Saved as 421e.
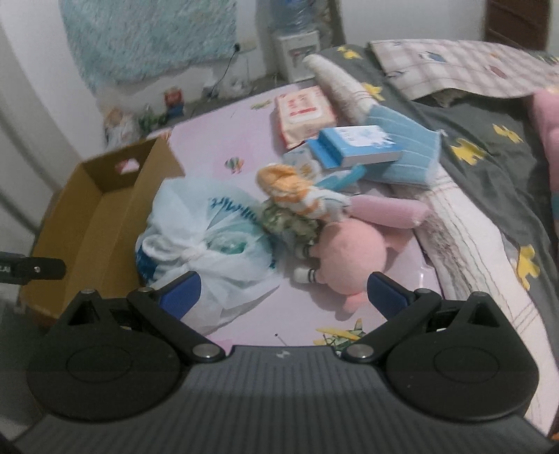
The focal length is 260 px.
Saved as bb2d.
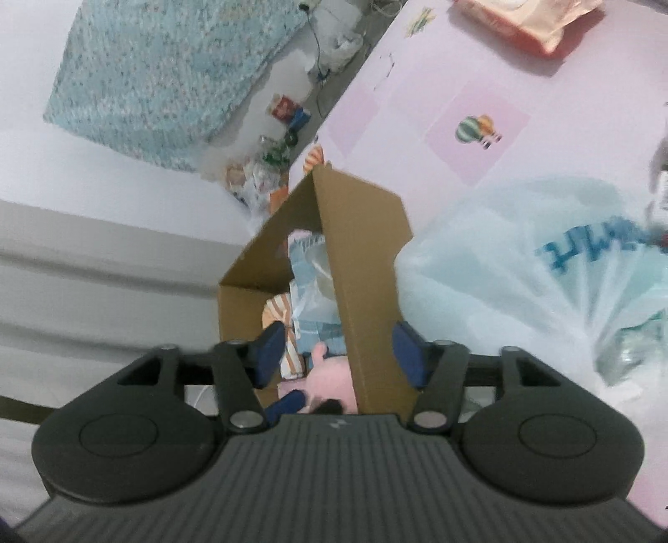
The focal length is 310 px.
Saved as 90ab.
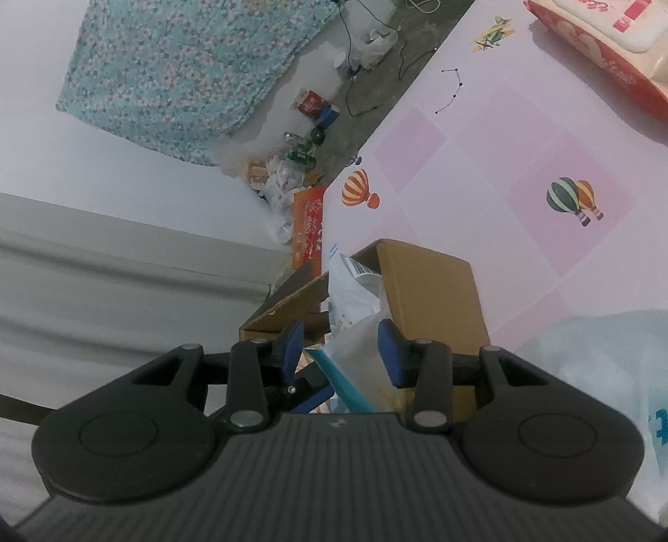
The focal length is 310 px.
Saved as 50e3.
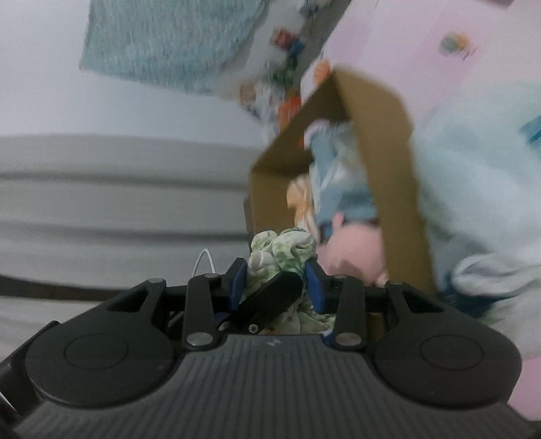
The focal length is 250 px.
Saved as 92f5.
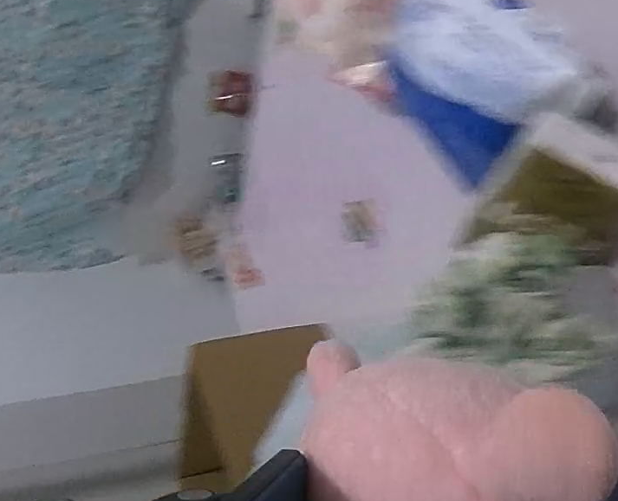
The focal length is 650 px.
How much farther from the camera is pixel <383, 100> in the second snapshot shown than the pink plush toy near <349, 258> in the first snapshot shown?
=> 0.116 m.
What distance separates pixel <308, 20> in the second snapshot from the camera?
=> Around 1.255 m.
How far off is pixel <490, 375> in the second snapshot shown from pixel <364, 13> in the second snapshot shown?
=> Around 1.647 m.
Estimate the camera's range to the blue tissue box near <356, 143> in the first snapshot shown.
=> Around 0.375 m.
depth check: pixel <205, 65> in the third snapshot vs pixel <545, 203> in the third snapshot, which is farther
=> Pixel <205, 65> in the third snapshot.
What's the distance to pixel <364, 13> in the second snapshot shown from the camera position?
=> Around 1.155 m.
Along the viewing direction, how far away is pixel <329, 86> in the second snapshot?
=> Around 1.406 m.
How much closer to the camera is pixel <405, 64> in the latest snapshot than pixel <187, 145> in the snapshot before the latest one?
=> 1.440 m.
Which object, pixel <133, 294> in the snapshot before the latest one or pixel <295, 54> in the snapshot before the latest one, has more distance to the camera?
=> Pixel <295, 54> in the snapshot before the latest one.
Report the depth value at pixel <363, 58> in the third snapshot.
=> Around 1.289 m.
